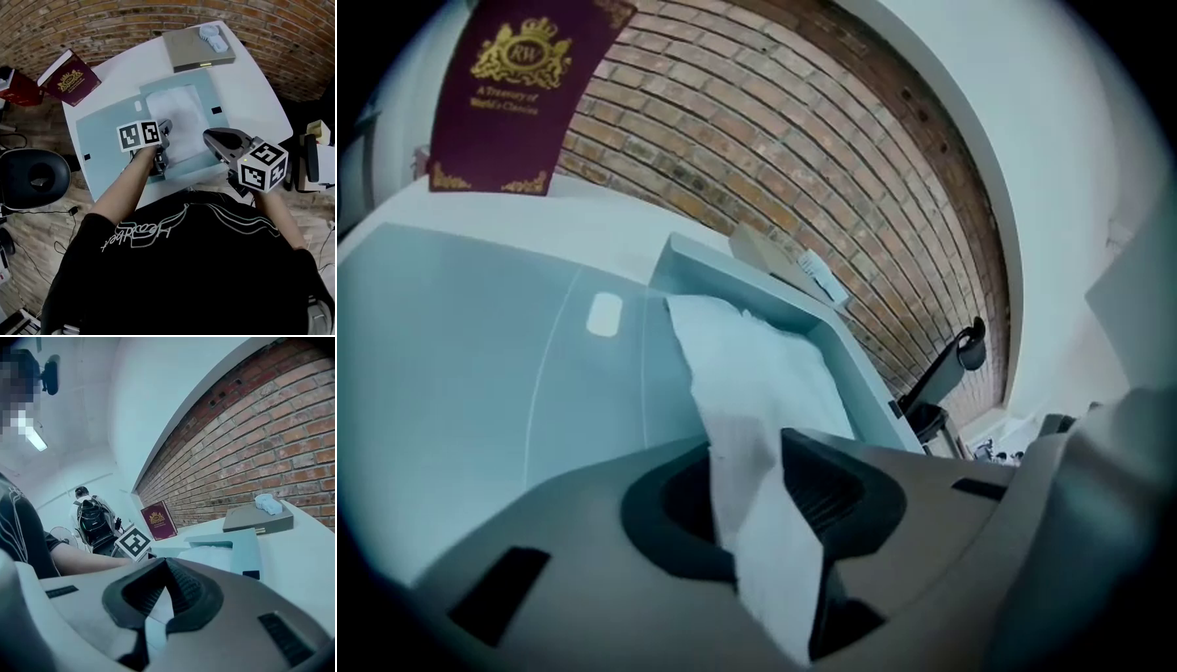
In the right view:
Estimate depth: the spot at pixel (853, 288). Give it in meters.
I'd estimate 0.619 m.
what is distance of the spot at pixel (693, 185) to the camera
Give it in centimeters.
Somewhere near 43.1 cm.
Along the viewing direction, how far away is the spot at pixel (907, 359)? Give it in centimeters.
85.0 cm or so.
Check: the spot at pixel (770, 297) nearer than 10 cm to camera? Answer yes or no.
No.
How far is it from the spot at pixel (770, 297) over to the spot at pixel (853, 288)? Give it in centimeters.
54.9 cm
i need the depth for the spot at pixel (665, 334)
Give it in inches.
5.3 in from the camera.
